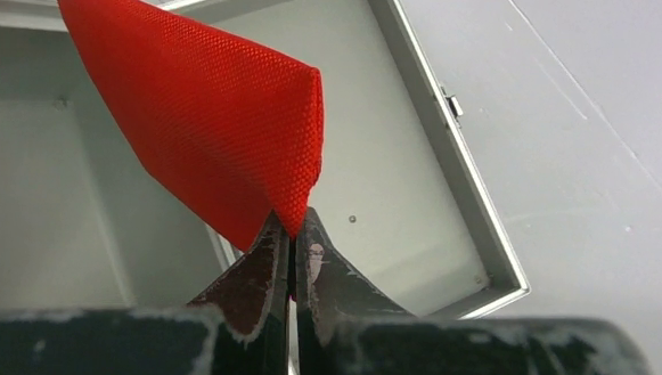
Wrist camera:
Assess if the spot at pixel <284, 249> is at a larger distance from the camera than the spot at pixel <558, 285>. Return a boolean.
False
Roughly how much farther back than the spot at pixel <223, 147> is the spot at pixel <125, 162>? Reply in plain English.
The distance from the camera to the spot at pixel <125, 162> minus the distance to the spot at pixel <223, 147> comes out to 237 mm.
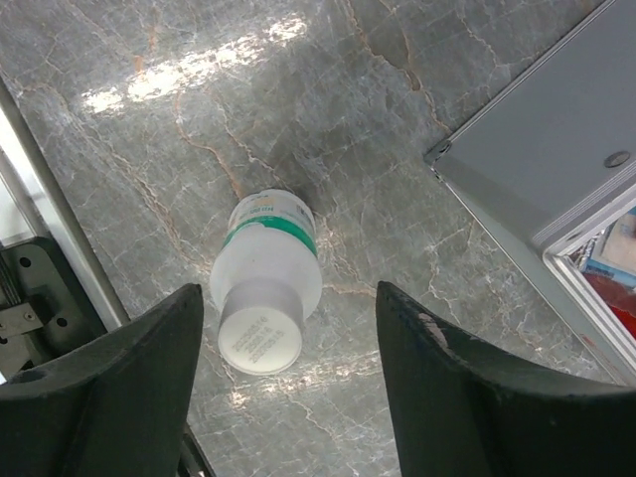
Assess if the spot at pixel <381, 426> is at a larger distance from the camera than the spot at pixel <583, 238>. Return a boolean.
True
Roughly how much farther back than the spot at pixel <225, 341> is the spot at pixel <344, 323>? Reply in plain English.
The distance from the camera to the spot at pixel <344, 323> minus the distance to the spot at pixel <225, 341> comes out to 117 mm.
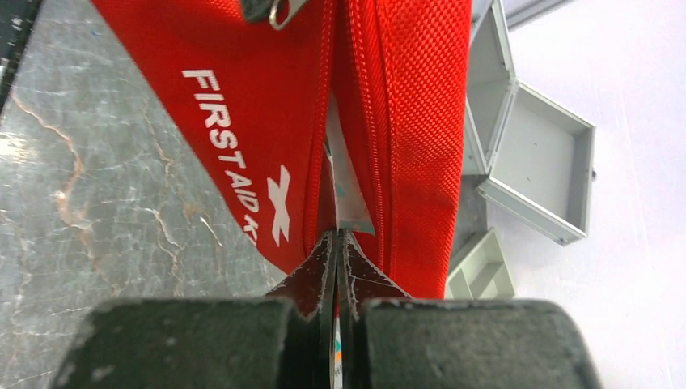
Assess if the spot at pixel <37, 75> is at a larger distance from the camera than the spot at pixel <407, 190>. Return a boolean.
True
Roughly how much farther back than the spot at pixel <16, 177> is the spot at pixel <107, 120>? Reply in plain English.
The distance from the camera to the spot at pixel <107, 120> minus the distance to the spot at pixel <16, 177> comes out to 42 mm.
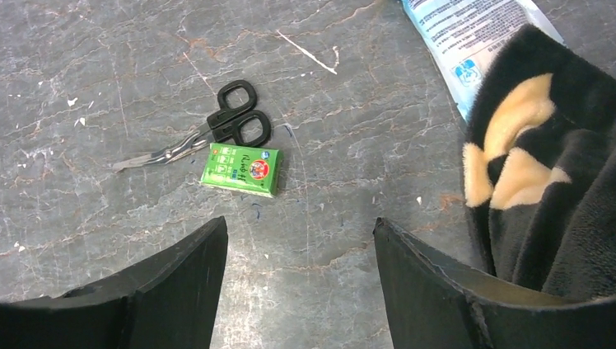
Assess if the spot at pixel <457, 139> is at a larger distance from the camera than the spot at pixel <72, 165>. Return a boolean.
False
